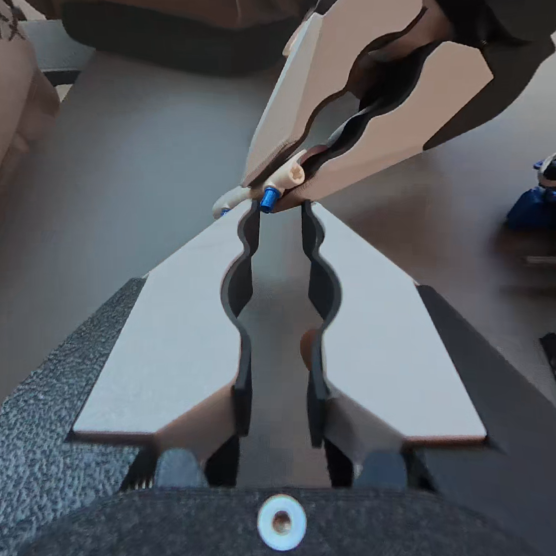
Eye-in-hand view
- Find how much deeper pixel column 253, row 440 is than pixel column 55, row 525 in this image. [centimeters]
- 10.8 centimeters
- Does the camera see pixel column 205, row 32 from a shorter distance than pixel column 554, row 423? Write 1 for yes and 0 for no.
- 0
- Distance from pixel column 342, row 266 to pixel column 205, row 32 in centimeters?
- 23.8 centimeters
- Give me the depth of pixel column 150, row 87. [centimeters]
- 26.8 centimeters
- Who's farther from the camera here, pixel column 337, row 472 or pixel column 342, row 266?
- pixel column 337, row 472
- How much is the distance from pixel column 337, row 472 to pixel column 150, row 87 in centimeters?
- 25.7 centimeters
- I want to know how far pixel column 55, row 525 is from pixel column 554, row 423. [centimeters]
- 7.5 centimeters
